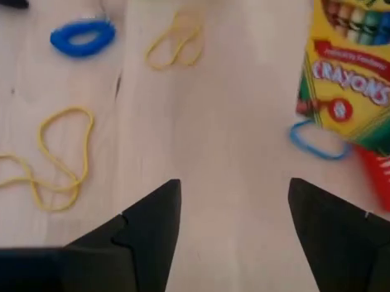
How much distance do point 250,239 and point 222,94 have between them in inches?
5.56

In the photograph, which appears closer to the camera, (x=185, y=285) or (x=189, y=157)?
(x=185, y=285)

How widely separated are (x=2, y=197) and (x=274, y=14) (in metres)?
0.341

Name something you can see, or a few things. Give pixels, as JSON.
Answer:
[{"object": "box", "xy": [371, 65]}]

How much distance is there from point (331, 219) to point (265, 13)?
0.322 metres

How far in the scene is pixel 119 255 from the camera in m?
0.054

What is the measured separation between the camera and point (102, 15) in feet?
0.976

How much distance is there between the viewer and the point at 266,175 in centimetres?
24.2

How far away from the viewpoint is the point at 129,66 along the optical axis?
274 millimetres

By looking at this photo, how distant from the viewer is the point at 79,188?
0.723 ft

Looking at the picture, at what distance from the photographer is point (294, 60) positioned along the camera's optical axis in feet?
0.998

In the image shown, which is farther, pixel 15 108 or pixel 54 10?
pixel 54 10

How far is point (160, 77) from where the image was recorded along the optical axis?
0.272 m

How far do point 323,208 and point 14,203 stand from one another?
220 mm

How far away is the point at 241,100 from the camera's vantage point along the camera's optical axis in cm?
27.3

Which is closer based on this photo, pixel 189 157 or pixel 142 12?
pixel 189 157

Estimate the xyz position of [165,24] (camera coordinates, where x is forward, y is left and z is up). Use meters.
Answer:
(0.303, 0.033, 0.136)

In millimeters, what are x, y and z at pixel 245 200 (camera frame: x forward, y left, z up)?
(231, -44, -47)
